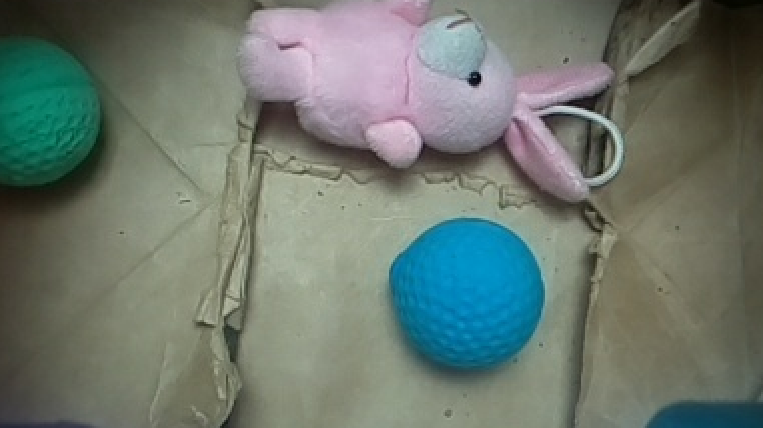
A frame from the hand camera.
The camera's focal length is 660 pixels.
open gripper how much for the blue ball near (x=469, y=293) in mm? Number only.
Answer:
42
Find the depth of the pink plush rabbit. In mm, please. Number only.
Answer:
180
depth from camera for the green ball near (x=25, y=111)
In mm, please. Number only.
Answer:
170
